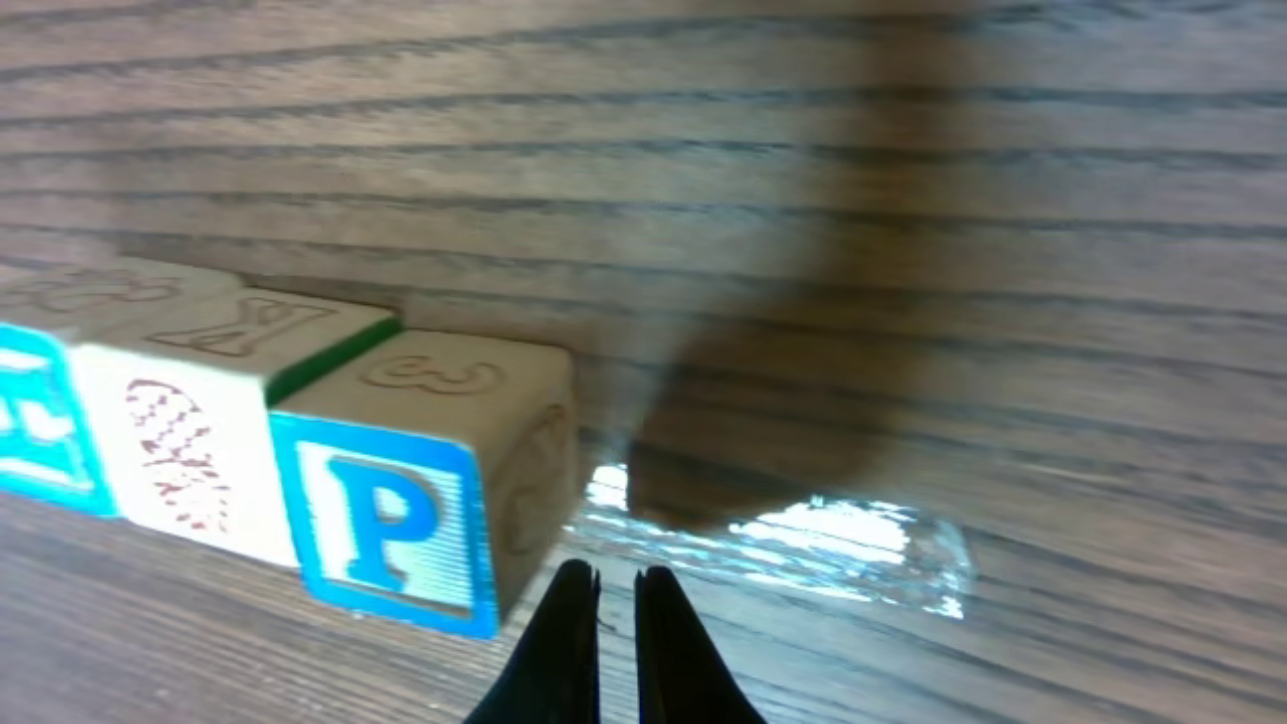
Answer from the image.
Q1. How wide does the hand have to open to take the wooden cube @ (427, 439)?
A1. 4 centimetres

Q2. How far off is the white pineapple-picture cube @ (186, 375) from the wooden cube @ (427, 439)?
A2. 3 centimetres

